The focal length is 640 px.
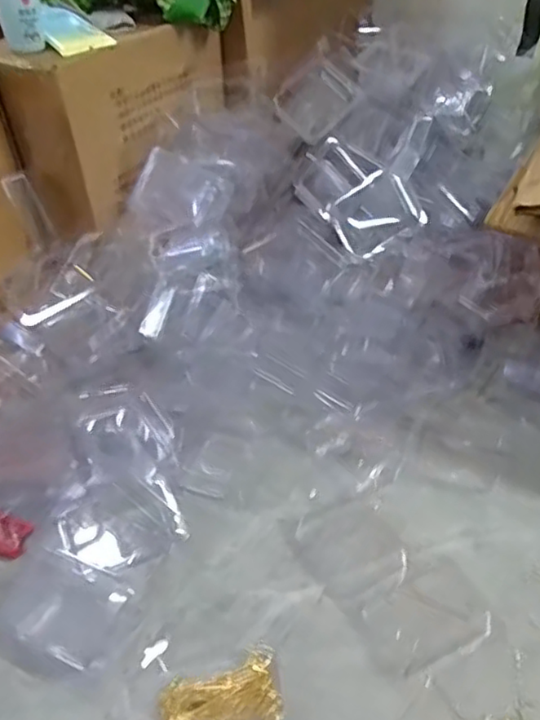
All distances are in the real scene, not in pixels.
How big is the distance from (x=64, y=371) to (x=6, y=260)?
0.450 feet

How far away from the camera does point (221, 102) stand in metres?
0.83

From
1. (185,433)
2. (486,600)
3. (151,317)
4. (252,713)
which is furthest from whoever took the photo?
(151,317)

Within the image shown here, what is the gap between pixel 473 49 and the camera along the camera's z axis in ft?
2.76

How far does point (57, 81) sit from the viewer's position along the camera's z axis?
586 millimetres

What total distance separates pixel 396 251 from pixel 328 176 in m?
0.13

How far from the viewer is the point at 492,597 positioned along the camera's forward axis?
44.5 centimetres

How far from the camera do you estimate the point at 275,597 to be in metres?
0.46

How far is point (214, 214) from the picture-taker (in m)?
0.68

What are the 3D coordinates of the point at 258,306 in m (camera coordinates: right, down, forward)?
(-0.011, -0.052, 0.635)

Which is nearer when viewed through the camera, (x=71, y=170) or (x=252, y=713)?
(x=252, y=713)

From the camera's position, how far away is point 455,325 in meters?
0.67

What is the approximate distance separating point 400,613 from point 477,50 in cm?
73.6

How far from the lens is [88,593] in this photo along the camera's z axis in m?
0.46

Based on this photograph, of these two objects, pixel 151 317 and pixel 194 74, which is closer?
pixel 151 317

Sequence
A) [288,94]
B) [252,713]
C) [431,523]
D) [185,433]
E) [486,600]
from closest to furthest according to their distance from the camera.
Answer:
[252,713], [486,600], [431,523], [185,433], [288,94]

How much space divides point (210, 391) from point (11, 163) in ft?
0.95

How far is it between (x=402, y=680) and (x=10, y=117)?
22.64 inches

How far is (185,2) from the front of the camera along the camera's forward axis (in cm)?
70.7

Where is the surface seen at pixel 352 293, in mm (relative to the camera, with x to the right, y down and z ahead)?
(90, -71, 688)

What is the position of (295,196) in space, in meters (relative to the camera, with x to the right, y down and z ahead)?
(0.030, -0.184, 0.730)

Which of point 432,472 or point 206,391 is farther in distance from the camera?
point 206,391

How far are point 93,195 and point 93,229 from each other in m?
0.03
